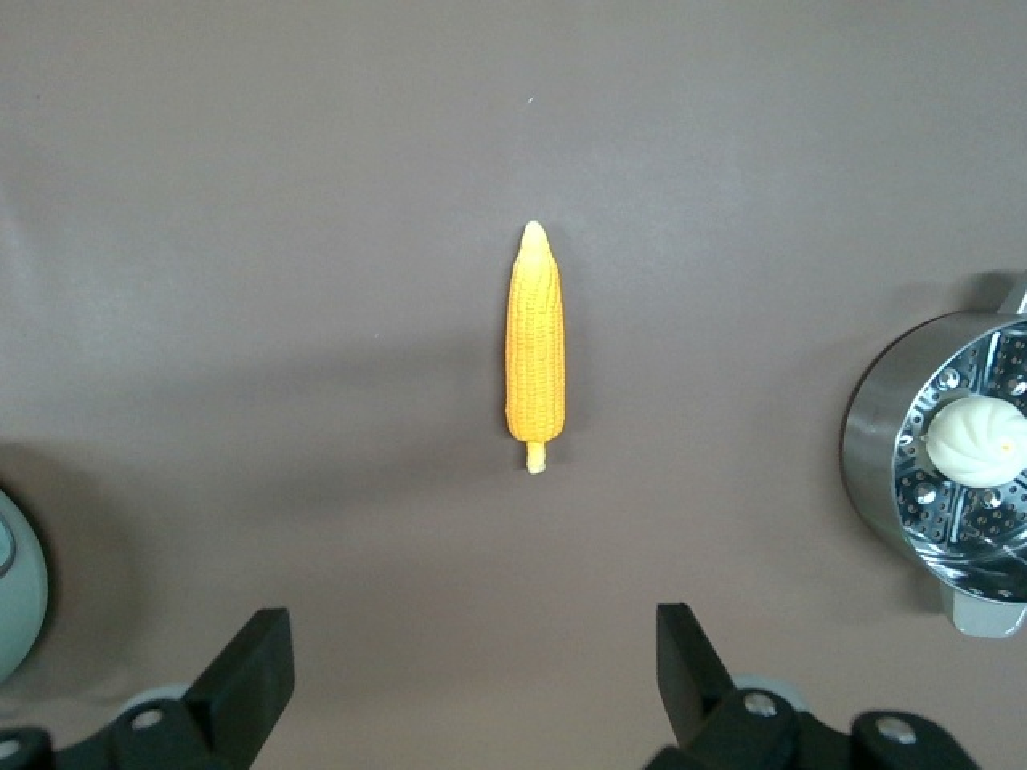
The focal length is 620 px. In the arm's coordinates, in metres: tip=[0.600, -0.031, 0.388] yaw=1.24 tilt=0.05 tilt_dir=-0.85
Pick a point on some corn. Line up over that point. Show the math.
Corn: at (533, 308)
Going straight down, the gripper lands at: (510, 391)
Error right in the image: about 0.019 m
Error up in the image: about 0.068 m
Image right, in the arm's axes = (cos(yaw), sin(yaw)) = (cos(1.24), sin(1.24)) = (0.325, 0.946)
Image up, in the arm's axes = (-sin(yaw), cos(yaw)) = (-0.946, 0.325)
Move = error right * image right + error up * image up = 0.019 * (0.325, 0.946) + 0.068 * (-0.946, 0.325) = (-0.058, 0.040) m
Goal = tip + move = (0.600, -0.031) + (-0.058, 0.040) = (0.542, 0.009) m
Distance to move = sqrt((-0.058)^2 + 0.040^2) = 0.070 m
Already lined up (within 0.02 m)? 0.070 >= 0.02, so no
